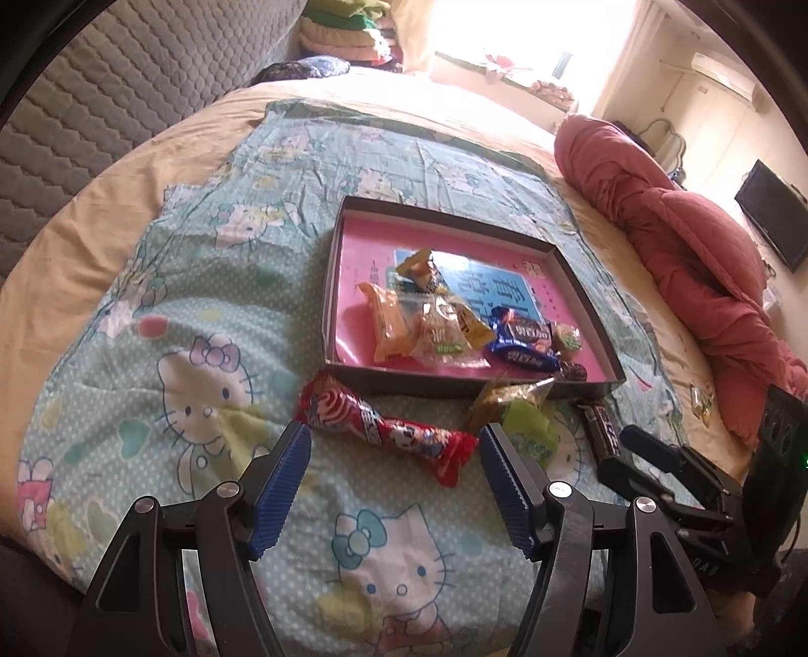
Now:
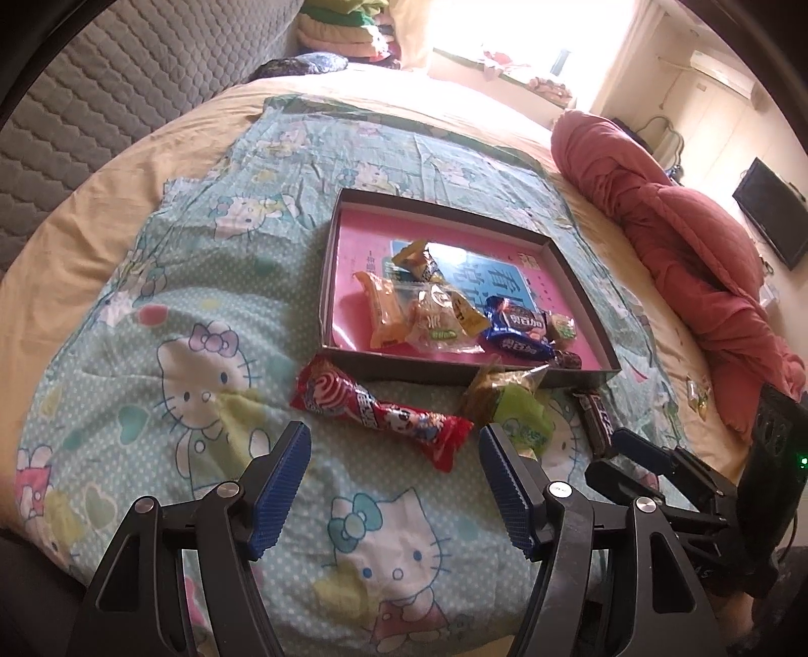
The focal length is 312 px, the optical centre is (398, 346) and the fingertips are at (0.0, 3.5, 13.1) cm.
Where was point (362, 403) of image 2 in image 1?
[367, 419]
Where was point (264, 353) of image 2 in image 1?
[266, 367]
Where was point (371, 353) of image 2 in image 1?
[375, 368]
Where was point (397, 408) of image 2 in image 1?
[401, 424]
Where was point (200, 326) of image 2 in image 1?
[201, 339]
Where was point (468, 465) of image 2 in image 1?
[473, 480]
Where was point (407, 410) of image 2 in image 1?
[411, 426]
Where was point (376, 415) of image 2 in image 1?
[381, 432]
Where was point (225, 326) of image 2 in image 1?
[227, 339]
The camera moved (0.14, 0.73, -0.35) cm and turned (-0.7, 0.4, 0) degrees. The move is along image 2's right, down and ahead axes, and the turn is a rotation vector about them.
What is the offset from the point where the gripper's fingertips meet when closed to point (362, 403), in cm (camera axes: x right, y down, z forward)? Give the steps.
Match in image 1: (367, 419)
Lens distortion: too large to triangulate
Depth: about 18.6 cm
Right of the camera = (x - centre x) * depth / focal length = (362 - 398) * 18.6 / 312 = -2.1 cm
Down from the camera = (y - centre y) * depth / focal length = (403 - 346) * 18.6 / 312 = 3.4 cm
From the fingertips = (right, down, depth) - fingertips = (-2.1, 3.4, 18.6) - (0.0, 3.5, 13.1) = (-2.1, -0.1, 5.5) cm
Is that point where the fingertips would close? no
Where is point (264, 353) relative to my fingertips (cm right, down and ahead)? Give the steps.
Match in image 1: (266, 367)
Lens distortion: too large to triangulate
Depth: about 19.8 cm
Right of the camera: about -9.1 cm
Down from the camera: about 0.4 cm
From the fingertips = (right, down, depth) - fingertips = (-9.1, 0.4, 19.8) - (0.0, 3.5, 13.1) = (-9.1, -3.1, 6.7) cm
Is that point where the fingertips would close? no
